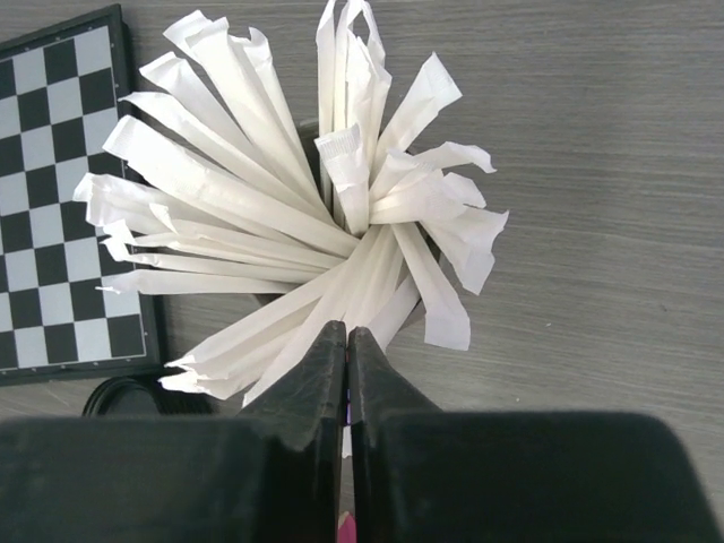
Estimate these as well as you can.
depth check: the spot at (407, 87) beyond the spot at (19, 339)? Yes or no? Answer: No.
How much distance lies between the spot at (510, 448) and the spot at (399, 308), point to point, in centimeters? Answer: About 15.9 cm.
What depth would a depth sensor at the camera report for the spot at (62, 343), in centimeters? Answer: About 43.0 cm.
